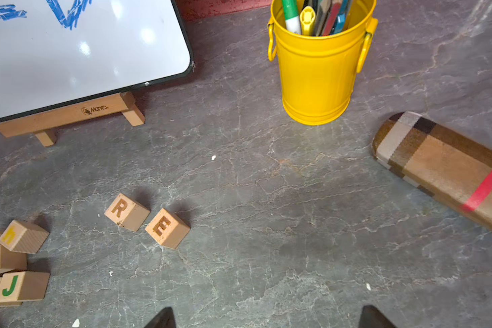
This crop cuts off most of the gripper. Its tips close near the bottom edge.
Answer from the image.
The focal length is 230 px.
With the gripper as reference, the wooden stand at (68, 116) sits to the left.
Lining up the fingers on the checked brown case at (462, 174) means moving them 18.6 cm right and 0.7 cm up.
Measured sideways from the fingers, the position of the yellow bucket at (316, 73) is 5.0 cm right.
To line the gripper up with the whiteboard at (51, 59), it needs to move 27.1 cm left.
The whiteboard at (51, 59) lies ahead of the gripper tips, along the gripper axis, by 25.9 cm.
To aim directly at the whiteboard at (51, 59), the end effector must shift, in its own camera frame, up.
